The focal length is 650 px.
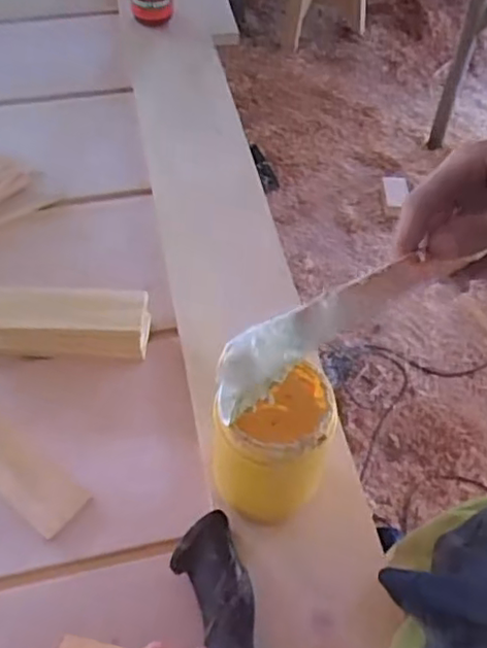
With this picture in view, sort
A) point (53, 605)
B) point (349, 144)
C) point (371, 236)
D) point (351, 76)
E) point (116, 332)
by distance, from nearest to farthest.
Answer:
1. point (53, 605)
2. point (116, 332)
3. point (371, 236)
4. point (349, 144)
5. point (351, 76)

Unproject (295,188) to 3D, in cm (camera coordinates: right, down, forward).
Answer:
(16.1, -42.2, 199.2)

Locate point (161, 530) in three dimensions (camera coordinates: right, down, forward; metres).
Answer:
(-0.073, 0.182, 0.599)

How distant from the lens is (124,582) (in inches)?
22.63

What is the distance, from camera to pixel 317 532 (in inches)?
23.12

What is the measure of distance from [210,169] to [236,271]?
0.14 meters

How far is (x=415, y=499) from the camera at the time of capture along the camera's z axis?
4.780 ft

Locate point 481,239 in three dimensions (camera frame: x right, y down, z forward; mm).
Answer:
(138, -49, 375)

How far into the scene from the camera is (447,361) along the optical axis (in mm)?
1616

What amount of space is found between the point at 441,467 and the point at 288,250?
71.2cm

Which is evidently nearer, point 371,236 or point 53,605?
point 53,605

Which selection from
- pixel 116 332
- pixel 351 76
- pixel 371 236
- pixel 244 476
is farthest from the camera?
pixel 351 76

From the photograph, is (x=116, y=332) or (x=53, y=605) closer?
(x=53, y=605)

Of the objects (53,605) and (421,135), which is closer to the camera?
(53,605)

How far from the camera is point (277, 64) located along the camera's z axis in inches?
92.12

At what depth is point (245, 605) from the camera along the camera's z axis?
53.1cm

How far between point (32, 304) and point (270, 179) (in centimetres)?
142.1

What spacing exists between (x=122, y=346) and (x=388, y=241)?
1.31 meters

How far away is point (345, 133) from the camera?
2143 mm

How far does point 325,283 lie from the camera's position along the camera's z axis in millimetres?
1803

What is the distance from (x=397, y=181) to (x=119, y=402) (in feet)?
4.89

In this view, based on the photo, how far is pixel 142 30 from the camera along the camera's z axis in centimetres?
101.6

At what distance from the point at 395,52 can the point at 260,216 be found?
207.0 cm
